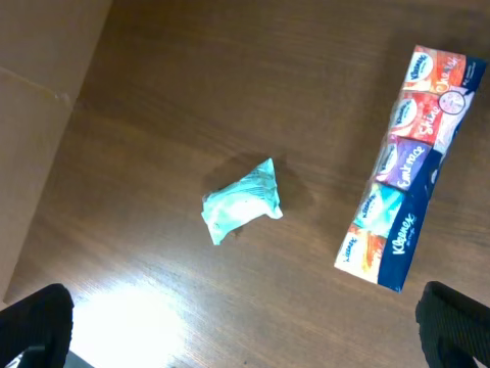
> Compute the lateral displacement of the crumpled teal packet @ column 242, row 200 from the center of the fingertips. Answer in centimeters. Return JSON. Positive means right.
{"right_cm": -2.0}
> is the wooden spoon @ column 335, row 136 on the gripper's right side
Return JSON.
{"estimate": null}
